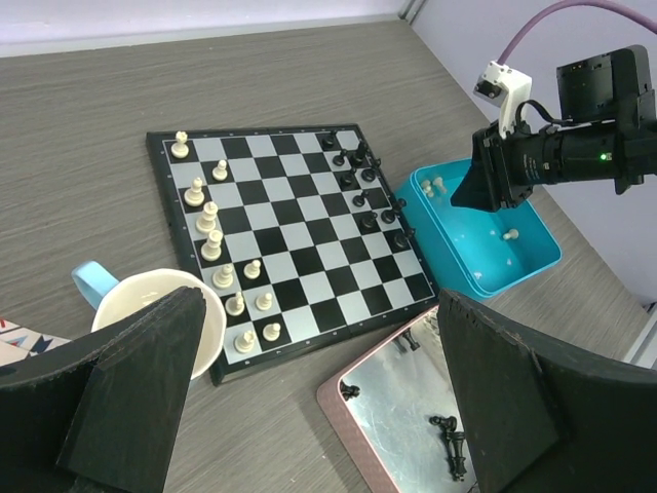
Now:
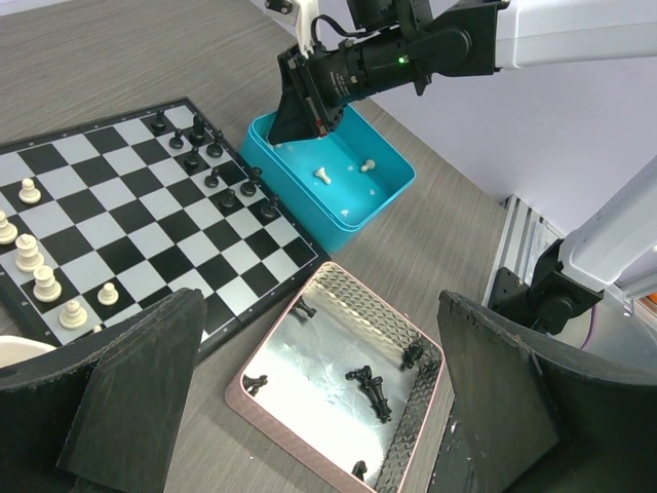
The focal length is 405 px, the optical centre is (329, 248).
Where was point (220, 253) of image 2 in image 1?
[349, 265]
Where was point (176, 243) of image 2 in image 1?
[315, 245]
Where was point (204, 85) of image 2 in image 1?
[373, 117]
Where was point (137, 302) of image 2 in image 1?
[271, 284]
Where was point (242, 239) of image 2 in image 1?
[371, 259]
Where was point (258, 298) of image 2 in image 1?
[370, 315]
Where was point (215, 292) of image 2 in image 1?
[335, 297]
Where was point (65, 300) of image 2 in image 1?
[220, 263]
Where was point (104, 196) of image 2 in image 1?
[271, 189]
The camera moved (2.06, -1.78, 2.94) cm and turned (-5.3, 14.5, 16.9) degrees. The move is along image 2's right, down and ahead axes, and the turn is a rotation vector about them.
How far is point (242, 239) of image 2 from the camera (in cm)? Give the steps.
Same point in image 1: (371, 259)
Lens distortion: small
Corrected for the turn = (371, 259) rotated by (5.3, -14.5, -16.9) degrees = (265, 224)
Shift in x = 265 − 242 = 23 px
Pixels from centre = 265 − 329 = -64 px
Depth = (focal length × move right − pixels from centre × move ahead) / shift = (405 × 2.06 − (-64) × 2.94) / 23 = (834.3 − (-188.16)) / 23 = 1022.46 / 23 = 44.5 cm
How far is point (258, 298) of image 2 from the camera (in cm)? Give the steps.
Same point in image 1: (370, 315)
Lens distortion: small
Corrected for the turn = (370, 315) rotated by (5.3, -14.5, -16.9) degrees = (281, 278)
Shift in x = 281 − 258 = 23 px
Pixels from centre = 281 − 329 = -48 px
Depth = (focal length × move right − pixels from centre × move ahead) / shift = (405 × 2.06 − (-48) × 2.94) / 23 = (834.3 − (-141.12)) / 23 = 975.42 / 23 = 42.4 cm
